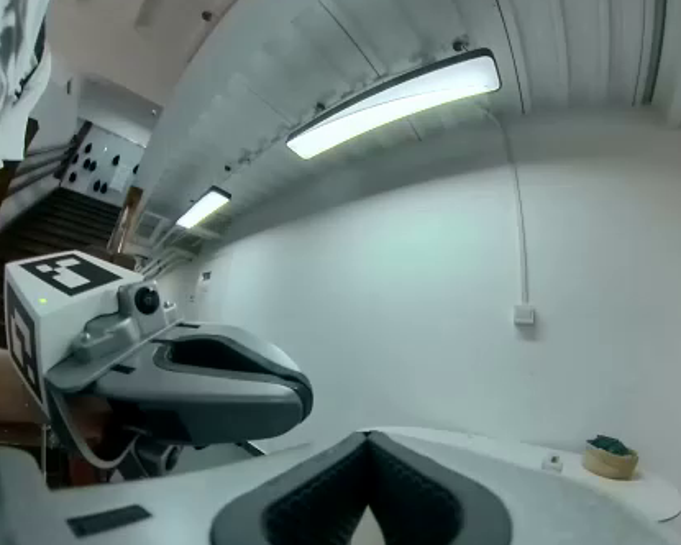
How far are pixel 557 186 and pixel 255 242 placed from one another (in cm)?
277.5

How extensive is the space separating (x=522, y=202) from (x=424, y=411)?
1.233 metres

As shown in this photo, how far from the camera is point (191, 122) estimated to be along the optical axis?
5.769 feet

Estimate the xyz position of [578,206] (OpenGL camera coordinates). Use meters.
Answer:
(1.166, 0.384, -0.925)

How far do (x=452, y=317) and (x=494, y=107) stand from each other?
1.394 meters

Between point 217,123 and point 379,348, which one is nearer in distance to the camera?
point 379,348

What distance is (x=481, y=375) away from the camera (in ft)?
3.264

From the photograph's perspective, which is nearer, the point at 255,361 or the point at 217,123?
the point at 255,361

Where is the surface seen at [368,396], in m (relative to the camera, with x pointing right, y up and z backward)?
(0.158, -0.731, -1.338)

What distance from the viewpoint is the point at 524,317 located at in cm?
92.3

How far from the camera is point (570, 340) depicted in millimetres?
794

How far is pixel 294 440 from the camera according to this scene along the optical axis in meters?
1.589

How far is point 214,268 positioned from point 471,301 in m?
3.417

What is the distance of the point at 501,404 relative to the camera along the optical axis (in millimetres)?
889

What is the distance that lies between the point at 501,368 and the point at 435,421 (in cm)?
42.5

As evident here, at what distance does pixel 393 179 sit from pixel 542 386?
1.594 m

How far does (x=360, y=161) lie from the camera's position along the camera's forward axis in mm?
2076

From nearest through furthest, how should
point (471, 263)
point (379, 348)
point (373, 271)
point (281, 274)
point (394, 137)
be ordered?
1. point (471, 263)
2. point (379, 348)
3. point (373, 271)
4. point (394, 137)
5. point (281, 274)

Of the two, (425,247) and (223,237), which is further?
(223,237)

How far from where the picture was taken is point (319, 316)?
70.96 inches

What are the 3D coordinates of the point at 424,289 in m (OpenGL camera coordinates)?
(0.469, -0.090, -1.339)

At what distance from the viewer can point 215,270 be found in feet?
11.170

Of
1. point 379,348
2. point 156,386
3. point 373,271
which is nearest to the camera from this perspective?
point 156,386
